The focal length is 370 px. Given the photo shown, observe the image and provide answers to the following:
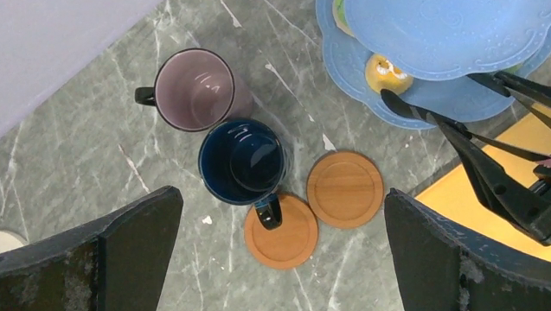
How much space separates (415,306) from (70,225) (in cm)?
51.6

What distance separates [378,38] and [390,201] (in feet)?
0.769

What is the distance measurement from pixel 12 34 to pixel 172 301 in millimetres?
363

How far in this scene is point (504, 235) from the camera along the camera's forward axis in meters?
0.402

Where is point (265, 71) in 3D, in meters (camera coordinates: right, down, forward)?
(-0.012, -0.106, 0.468)

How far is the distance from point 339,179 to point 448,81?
16.9 cm

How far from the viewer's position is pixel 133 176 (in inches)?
19.61

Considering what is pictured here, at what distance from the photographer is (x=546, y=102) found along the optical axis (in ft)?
0.865

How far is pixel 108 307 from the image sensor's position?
96 millimetres

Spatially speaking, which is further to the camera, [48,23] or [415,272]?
[48,23]

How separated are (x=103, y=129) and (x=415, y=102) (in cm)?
40.2

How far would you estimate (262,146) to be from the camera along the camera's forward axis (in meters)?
0.462

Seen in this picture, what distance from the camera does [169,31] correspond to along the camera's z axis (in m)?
0.496

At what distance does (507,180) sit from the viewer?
0.831ft

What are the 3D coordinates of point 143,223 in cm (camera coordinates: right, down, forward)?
(-4.0, 2.1, 11.5)

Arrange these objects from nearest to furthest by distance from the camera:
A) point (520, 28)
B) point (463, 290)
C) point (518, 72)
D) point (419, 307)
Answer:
point (463, 290) → point (419, 307) → point (520, 28) → point (518, 72)

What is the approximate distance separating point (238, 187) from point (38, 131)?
306mm

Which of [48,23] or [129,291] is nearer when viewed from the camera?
[129,291]

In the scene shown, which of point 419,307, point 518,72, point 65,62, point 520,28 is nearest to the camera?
point 419,307

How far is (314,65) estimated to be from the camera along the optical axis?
1.493ft

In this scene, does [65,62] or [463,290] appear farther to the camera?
[65,62]

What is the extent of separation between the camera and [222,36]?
18.93 inches

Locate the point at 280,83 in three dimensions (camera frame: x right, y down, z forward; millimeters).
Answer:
(7, -90, 463)
